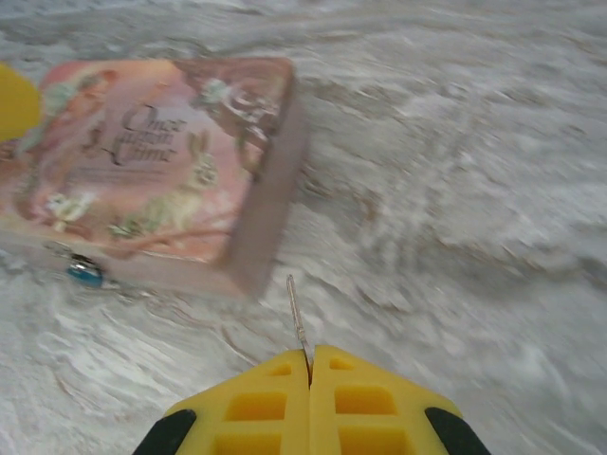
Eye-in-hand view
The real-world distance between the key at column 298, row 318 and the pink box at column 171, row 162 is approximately 13.8 cm.
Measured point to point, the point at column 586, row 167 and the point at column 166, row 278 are 32.5 cm apart.
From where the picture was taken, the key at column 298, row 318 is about 26.3 cm away.
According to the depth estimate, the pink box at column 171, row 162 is 24.8 cm from the camera.
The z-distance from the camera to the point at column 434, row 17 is 40.6 cm.
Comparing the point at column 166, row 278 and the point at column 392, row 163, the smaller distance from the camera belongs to the point at column 166, row 278.
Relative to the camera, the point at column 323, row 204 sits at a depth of 31.4 cm.
